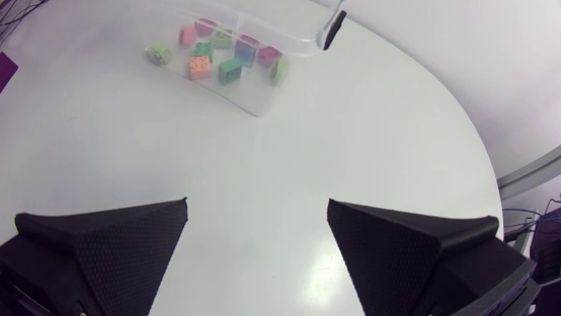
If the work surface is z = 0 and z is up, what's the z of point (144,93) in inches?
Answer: 0.0
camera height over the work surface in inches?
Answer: 11.6
